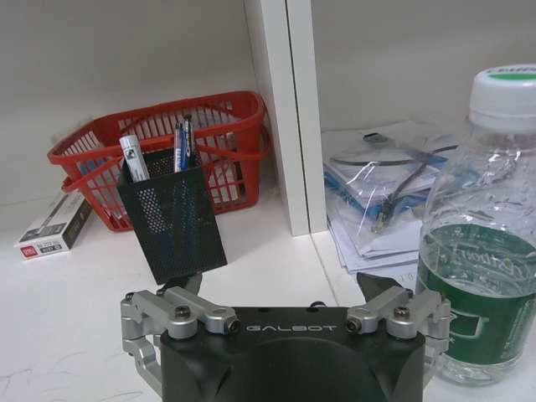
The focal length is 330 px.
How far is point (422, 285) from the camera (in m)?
0.19
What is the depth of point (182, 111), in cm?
50.0
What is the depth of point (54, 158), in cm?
34.7
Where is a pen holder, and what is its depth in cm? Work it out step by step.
Position in the image: (173, 221)
Edge pixels: (132, 225), (210, 202)
Size in pixels = √((210 − 132)² + (225 − 202)²) = 81 px
Actual size ≈ 7.0 cm
Distance = focal length × actual size ÷ size in pixels = 330 × 7.0 ÷ 81 = 28.5 cm
